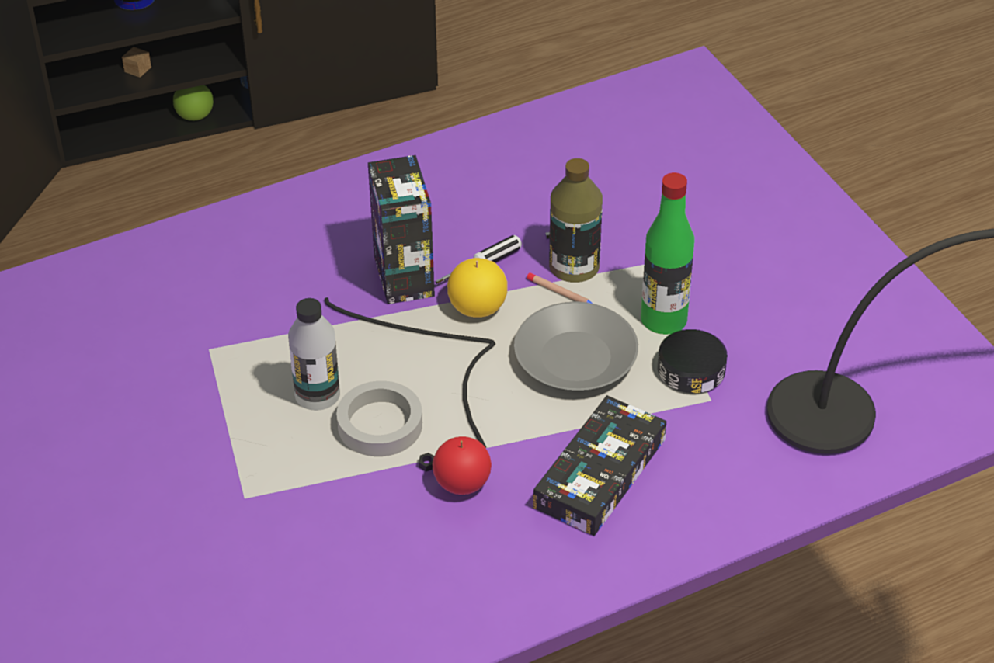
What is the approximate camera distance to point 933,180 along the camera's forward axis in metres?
4.041

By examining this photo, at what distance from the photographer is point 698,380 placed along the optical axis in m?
2.378

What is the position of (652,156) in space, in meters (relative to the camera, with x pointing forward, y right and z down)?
(2.720, 0.217, -0.244)

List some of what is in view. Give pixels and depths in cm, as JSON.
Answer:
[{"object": "bottle", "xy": [314, 357], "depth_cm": 231.7}, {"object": "pen", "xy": [557, 288], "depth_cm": 252.1}]

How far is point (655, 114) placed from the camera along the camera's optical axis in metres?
2.786

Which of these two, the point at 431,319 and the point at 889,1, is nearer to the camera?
the point at 431,319

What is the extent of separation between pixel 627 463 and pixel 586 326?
25.9 cm

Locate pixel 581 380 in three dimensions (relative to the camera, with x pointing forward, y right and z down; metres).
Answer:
(2.410, 0.104, 0.061)

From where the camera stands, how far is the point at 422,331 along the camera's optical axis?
8.108 feet

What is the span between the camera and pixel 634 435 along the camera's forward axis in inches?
90.69

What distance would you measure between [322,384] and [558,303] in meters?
0.346

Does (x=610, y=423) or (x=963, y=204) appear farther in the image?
(x=963, y=204)

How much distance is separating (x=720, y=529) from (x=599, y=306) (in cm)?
36.8

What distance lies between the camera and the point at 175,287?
2.538 metres

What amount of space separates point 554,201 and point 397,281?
0.737 feet

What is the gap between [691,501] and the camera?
2279 millimetres

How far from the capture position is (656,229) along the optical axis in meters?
2.371

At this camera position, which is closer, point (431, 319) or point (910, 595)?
point (431, 319)
